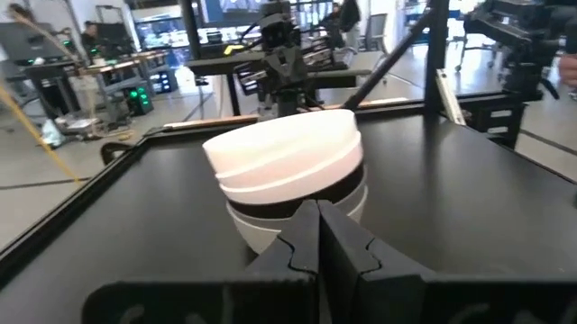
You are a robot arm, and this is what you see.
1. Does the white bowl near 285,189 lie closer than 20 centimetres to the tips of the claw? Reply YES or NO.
YES.
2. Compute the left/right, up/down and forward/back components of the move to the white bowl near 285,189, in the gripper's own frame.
1.5 centimetres left, 4.7 centimetres down, 12.6 centimetres forward.
